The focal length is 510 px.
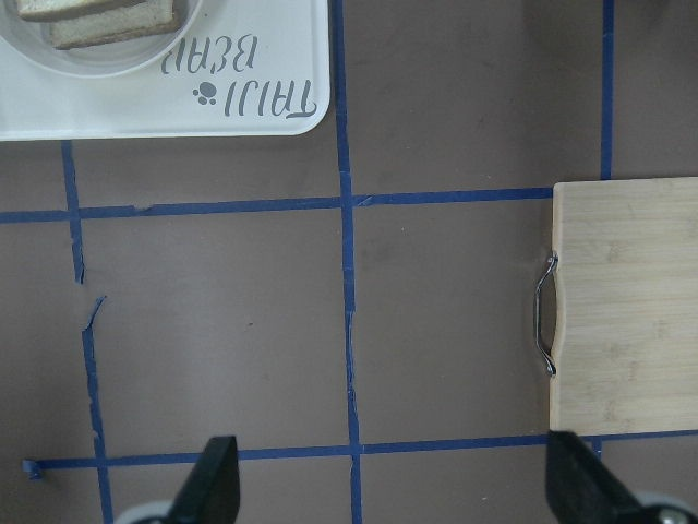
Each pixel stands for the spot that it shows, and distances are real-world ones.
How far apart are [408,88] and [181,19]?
0.203 meters

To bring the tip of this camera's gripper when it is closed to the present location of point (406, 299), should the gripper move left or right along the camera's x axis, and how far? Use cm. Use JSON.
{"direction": "right", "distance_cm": 3.9}

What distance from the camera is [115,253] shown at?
454 mm

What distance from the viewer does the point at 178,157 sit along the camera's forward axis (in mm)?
447

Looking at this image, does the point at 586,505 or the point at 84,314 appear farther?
the point at 84,314

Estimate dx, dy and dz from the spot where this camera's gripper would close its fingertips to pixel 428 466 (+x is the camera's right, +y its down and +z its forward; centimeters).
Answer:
(6.3, 14.2, 33.5)

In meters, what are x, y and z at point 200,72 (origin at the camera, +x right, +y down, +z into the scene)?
(-0.130, -0.164, 0.438)

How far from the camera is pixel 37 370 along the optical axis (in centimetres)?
46.8

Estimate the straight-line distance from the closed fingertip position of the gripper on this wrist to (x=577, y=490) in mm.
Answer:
56

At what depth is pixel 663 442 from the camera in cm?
49.6

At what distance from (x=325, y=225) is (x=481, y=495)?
1.007ft

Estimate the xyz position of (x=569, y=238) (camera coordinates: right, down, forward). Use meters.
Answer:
(0.194, -0.021, 0.451)

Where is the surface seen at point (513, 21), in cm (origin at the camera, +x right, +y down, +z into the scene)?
(14.1, -20.9, 44.0)

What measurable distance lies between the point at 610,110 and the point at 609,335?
7.99 inches

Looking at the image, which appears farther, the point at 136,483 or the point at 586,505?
the point at 136,483

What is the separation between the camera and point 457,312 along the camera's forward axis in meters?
0.474

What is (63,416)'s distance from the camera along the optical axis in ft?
1.564

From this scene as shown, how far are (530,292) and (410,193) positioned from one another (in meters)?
0.145

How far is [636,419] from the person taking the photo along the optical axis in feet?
1.564

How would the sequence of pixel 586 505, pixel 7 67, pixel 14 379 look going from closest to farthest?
pixel 586 505 → pixel 7 67 → pixel 14 379

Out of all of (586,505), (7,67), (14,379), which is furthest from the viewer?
(14,379)

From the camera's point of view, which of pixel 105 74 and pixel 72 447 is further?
pixel 72 447

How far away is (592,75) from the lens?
1.468 feet

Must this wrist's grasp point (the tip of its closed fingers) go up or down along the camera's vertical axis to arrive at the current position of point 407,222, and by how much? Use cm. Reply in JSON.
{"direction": "up", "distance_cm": 9.4}

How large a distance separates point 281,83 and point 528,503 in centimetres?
46.5

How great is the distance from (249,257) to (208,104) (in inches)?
5.42

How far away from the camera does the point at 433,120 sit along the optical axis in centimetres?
45.0
